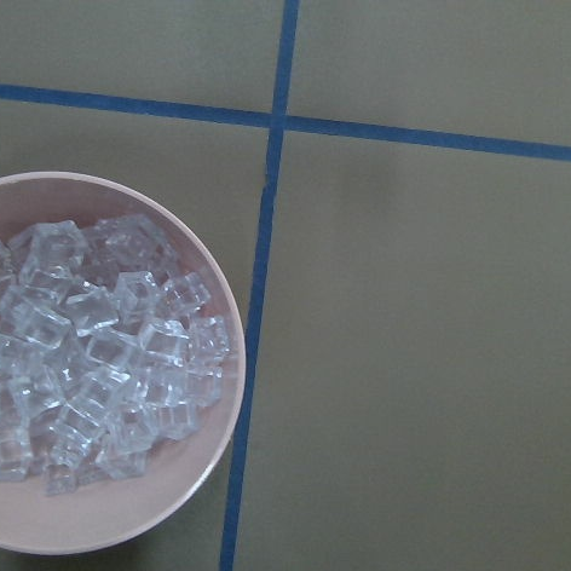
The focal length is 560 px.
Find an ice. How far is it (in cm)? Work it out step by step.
Location: (9, 444)
Edges: (7, 429), (13, 480)
Span in pixels = √((13 - 7)² + (480 - 429)²) = 51 px
Real span ≈ 3.1 cm
Depth = focal length · real span / span in pixels = 560 · 3.1 / 51 = 34.0 cm
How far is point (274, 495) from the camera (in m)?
0.392
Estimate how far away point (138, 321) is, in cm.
33.6
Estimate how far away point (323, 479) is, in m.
0.392
